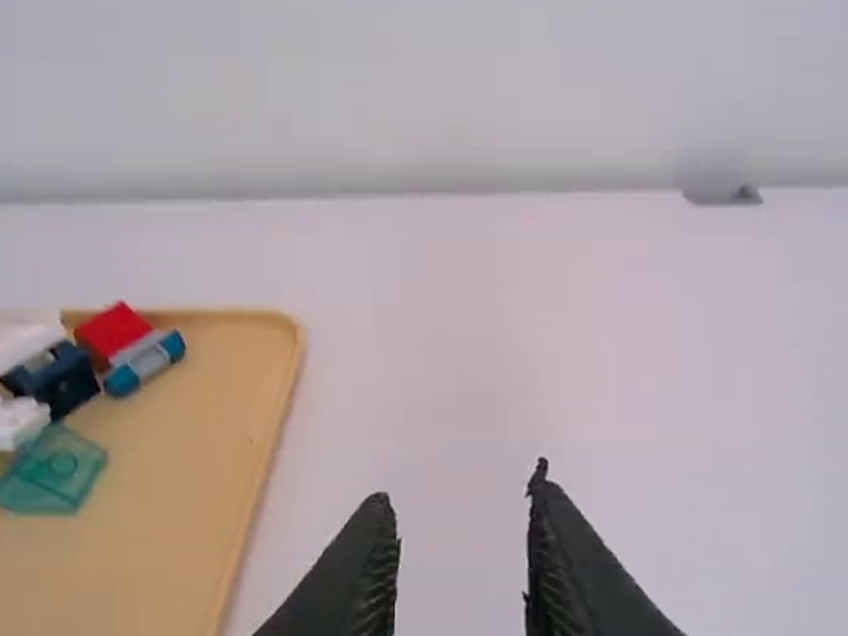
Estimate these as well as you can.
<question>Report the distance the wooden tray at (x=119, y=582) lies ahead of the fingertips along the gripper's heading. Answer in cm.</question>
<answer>11.1 cm</answer>
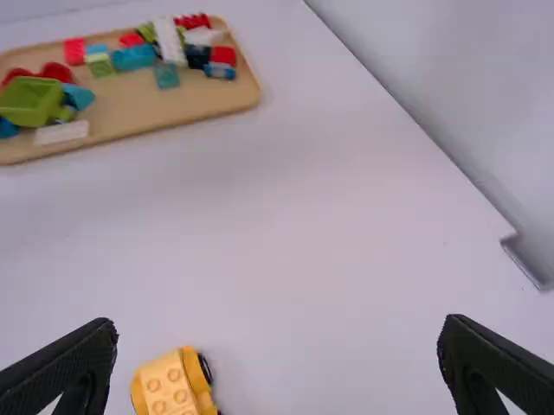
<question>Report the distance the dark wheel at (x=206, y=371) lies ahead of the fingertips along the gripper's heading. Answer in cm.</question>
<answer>12.4 cm</answer>
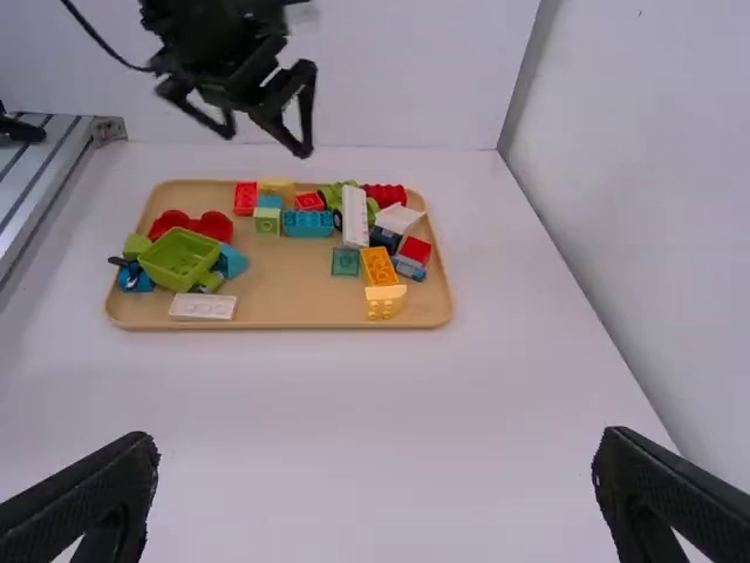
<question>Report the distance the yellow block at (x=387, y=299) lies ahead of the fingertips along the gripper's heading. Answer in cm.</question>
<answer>37.4 cm</answer>
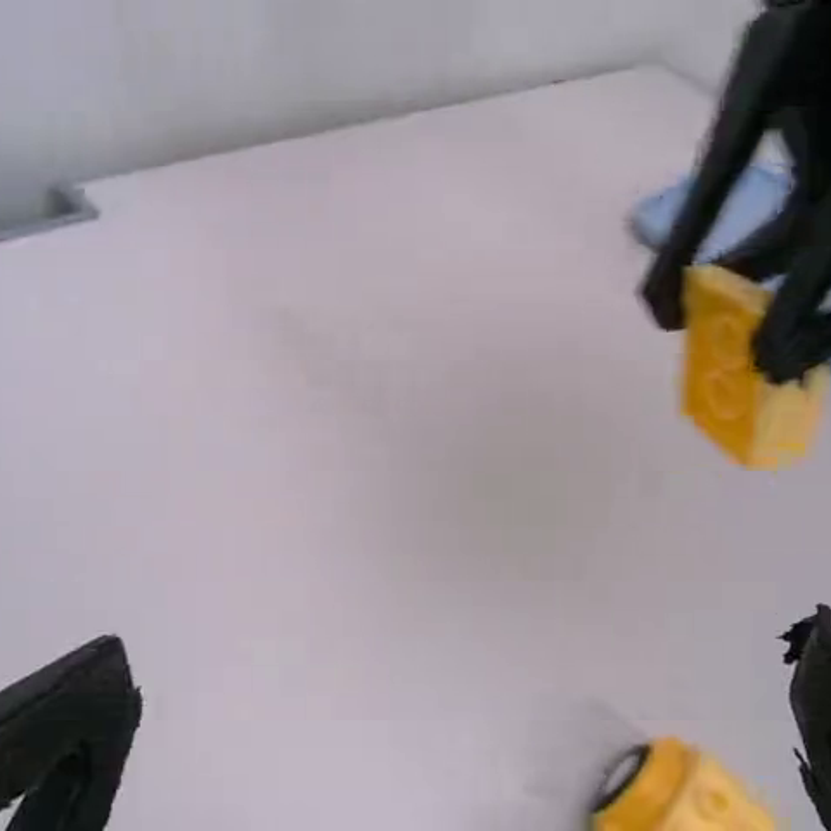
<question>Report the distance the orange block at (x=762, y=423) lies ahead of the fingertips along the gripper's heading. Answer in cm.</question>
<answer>7.2 cm</answer>
